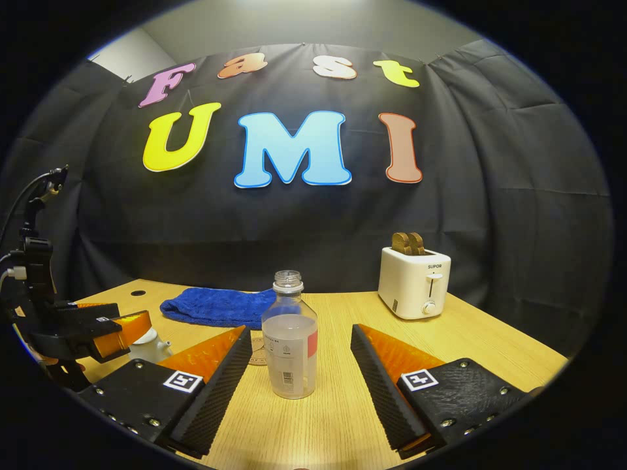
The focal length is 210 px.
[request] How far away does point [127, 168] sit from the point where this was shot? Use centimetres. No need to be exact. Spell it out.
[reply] Sixty-two centimetres.
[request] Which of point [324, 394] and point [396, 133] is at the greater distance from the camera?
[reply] Point [396, 133].
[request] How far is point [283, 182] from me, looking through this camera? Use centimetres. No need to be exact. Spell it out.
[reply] Sixty-five centimetres.
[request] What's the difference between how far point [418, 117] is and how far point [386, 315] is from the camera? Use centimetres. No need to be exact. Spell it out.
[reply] Twenty-one centimetres.
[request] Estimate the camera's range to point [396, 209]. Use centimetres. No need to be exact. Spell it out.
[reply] Sixty-five centimetres.
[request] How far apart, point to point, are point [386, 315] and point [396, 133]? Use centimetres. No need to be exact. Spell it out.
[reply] Sixty-nine centimetres.
